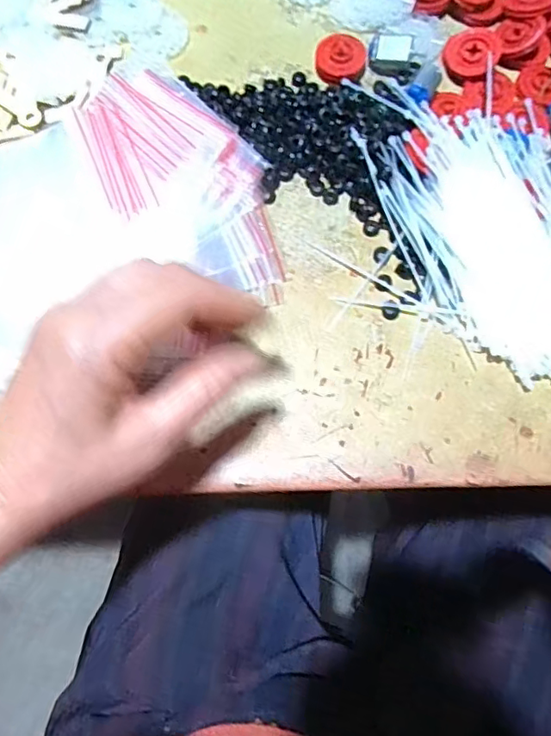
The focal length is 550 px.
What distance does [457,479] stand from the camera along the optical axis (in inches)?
11.58

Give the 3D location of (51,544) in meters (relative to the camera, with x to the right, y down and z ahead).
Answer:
(-0.393, 0.309, 0.972)

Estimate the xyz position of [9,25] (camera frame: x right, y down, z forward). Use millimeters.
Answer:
(-175, -225, 365)

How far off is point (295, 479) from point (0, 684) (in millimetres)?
903

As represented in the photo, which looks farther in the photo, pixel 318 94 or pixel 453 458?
pixel 318 94

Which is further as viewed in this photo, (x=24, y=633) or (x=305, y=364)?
(x=24, y=633)

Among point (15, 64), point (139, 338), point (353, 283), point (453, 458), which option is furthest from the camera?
point (15, 64)

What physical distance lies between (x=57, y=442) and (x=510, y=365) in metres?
0.238

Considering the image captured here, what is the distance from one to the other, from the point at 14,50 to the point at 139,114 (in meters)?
0.104

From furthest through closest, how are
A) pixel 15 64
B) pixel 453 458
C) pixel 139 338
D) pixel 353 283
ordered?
pixel 15 64 → pixel 353 283 → pixel 453 458 → pixel 139 338

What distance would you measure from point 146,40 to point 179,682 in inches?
16.54

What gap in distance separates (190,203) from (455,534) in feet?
1.238

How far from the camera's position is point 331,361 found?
12.40 inches

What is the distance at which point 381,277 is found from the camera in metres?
0.328

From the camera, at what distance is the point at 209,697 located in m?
0.359

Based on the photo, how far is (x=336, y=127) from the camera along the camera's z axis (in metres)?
0.338

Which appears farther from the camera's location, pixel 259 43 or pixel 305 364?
pixel 259 43

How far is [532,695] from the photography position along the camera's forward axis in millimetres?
419

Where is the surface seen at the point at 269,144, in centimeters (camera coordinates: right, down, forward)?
(-0.4, -13.7, 33.9)

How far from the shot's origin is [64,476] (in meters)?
0.209

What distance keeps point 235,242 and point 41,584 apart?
0.858m

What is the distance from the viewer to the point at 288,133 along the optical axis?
34.0 cm

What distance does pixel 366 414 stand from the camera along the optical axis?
30.6 cm
